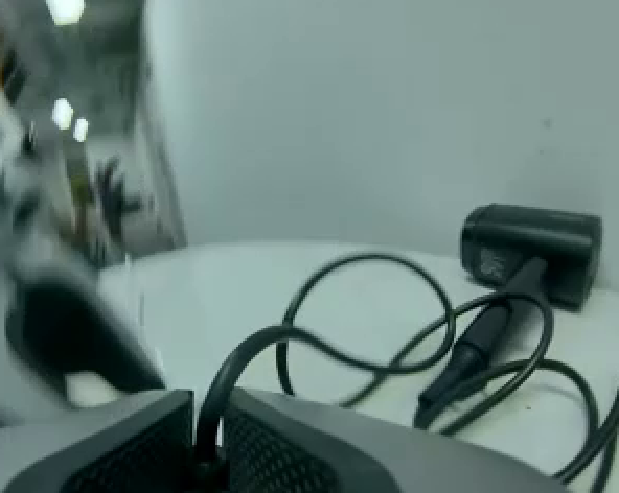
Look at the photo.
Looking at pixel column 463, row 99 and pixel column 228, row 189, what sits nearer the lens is pixel column 463, row 99.
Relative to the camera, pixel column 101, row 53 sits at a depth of 225.5 cm.
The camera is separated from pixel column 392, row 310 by 37.4 cm.
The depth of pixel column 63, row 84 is 235.7 cm.
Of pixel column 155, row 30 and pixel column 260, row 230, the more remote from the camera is pixel column 155, row 30.
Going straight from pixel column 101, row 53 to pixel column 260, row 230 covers 286.1 cm.
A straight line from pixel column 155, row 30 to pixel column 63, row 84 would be 218.4 cm long.
